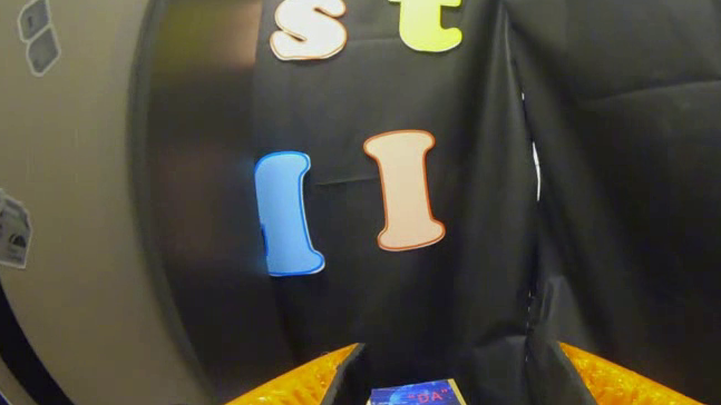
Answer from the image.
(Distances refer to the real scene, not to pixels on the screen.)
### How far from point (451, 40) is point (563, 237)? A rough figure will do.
around 629mm

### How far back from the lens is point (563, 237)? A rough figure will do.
around 716mm

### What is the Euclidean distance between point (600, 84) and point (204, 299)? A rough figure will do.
around 723mm

